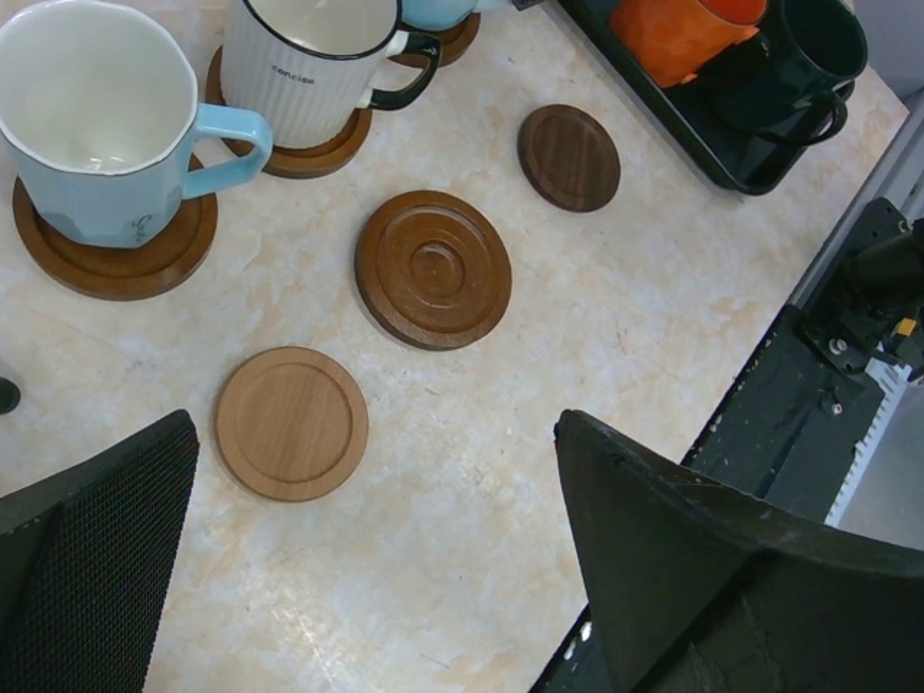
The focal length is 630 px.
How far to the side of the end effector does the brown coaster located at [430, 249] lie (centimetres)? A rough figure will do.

right by 4

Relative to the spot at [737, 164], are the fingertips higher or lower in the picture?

lower

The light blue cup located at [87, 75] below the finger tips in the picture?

no

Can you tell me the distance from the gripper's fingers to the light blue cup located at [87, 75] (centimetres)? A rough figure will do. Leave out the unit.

25

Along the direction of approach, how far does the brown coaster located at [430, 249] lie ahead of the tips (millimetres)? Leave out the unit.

238

